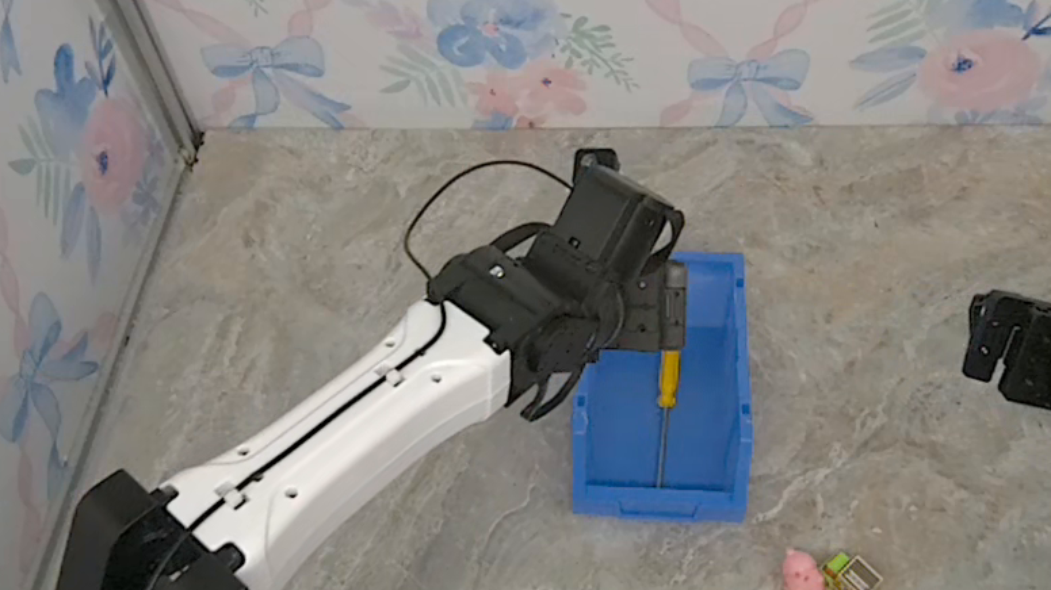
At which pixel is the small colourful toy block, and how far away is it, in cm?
(851, 581), 85.2 cm
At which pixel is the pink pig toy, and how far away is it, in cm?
(801, 575), 86.1 cm
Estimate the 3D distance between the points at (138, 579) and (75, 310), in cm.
59.8
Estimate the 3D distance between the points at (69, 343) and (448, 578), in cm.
46.7
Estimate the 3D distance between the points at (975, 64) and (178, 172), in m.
0.98
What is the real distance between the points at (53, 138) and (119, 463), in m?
0.32
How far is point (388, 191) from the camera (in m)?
1.17
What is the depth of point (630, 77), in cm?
120.7
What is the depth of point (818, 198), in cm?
116.7
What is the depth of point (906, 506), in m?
0.93
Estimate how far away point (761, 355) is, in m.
1.03
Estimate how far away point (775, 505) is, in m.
0.94
